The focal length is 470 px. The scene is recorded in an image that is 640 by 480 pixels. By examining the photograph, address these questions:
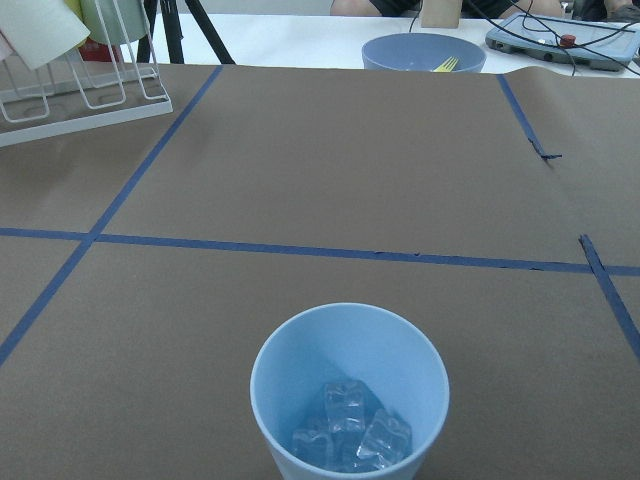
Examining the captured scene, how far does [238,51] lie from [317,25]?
0.872 ft

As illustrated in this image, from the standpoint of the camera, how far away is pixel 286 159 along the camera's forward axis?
47.8 centimetres

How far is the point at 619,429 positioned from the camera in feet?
0.827

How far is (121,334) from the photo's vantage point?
1.005ft

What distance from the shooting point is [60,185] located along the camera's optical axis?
0.444 meters

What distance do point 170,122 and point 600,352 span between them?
481 mm

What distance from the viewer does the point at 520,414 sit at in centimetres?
26.0

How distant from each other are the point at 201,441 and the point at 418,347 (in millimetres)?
132

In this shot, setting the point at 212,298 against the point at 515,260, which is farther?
the point at 515,260

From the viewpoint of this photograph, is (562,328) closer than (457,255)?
Yes

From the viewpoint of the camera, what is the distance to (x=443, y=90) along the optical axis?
608 mm

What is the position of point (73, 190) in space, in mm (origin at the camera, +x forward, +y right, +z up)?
(438, -233, 49)

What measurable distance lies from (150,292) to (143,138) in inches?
9.68

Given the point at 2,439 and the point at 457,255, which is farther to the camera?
the point at 457,255

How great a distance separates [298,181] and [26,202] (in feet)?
0.819

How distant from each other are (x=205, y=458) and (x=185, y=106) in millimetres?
451

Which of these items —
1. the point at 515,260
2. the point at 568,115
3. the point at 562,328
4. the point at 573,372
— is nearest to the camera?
the point at 573,372

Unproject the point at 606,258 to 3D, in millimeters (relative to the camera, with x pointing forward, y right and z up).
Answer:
(358, 221, -12)

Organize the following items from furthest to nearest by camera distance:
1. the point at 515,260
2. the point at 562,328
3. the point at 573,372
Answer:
the point at 515,260 > the point at 562,328 > the point at 573,372

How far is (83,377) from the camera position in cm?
28.2

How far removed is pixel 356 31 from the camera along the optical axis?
1.149 m

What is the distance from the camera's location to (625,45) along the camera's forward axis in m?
0.965

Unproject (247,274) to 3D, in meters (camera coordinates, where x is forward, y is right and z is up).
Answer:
(0.349, -0.055, -0.024)
